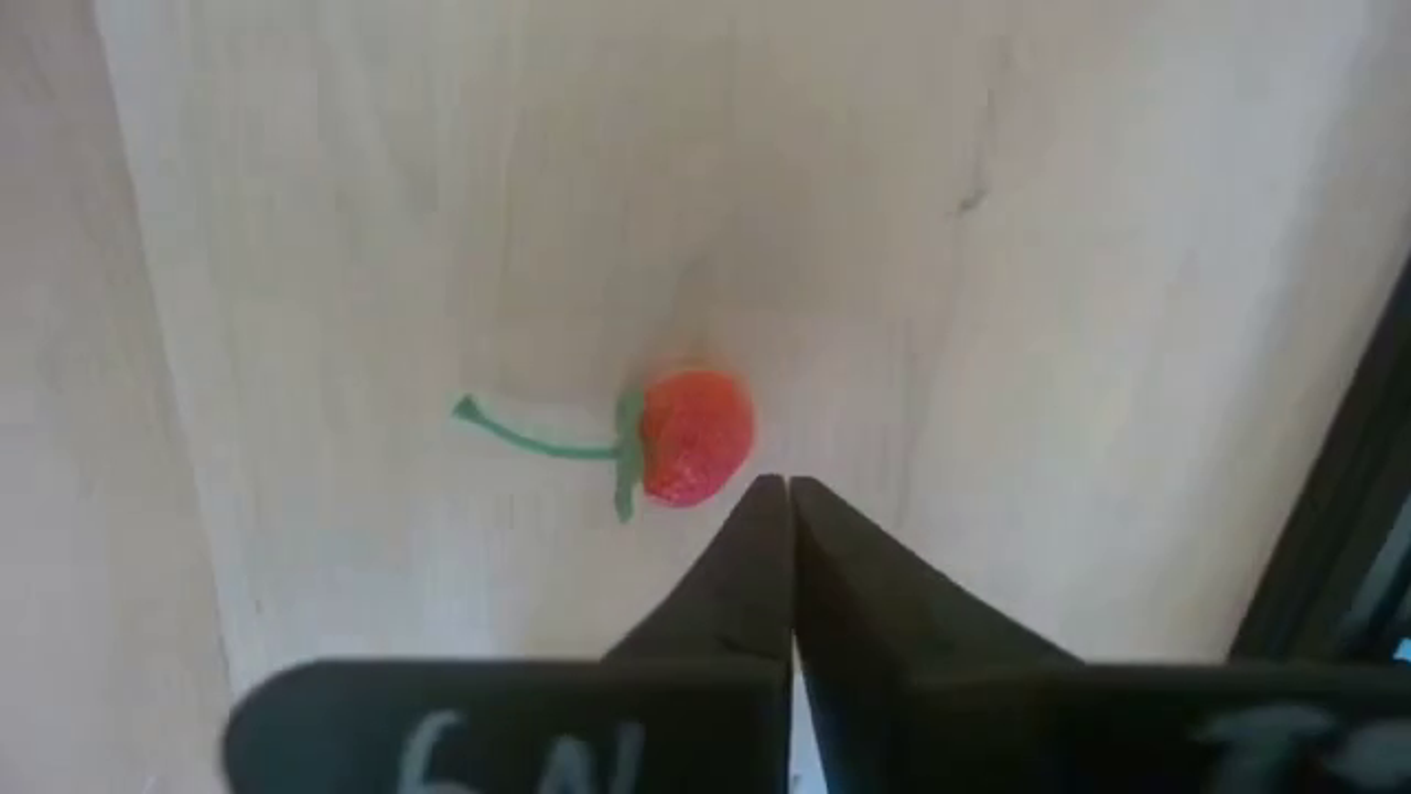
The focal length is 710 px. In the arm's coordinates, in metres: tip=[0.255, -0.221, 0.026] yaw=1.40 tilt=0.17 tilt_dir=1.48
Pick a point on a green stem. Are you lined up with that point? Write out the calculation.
Green stem: pixel (629, 453)
Spot straight below the gripper: (736, 445)
Error right in the image ≈ -0.020 m
Error up in the image ≈ -0.004 m
Image right, in the arm's axes = (cos(yaw), sin(yaw)) = (cos(1.40), sin(1.40)) = (0.170, 0.985)
Image up, in the arm's axes = (-sin(yaw), cos(yaw)) = (-0.985, 0.170)
Move = error right · image right + error up · image up = -0.020 · (0.170, 0.985) + (-0.004) · (-0.985, 0.170) = (0.001, -0.020) m
Target = tip + move = (0.255, -0.221) + (0.001, -0.020) = (0.256, -0.241) m
Distance to move = √(0.001² + (-0.020)²) = 0.02002 m
Lined up (within 0.02 m)? 0.02002 ≥ 0.02, so no
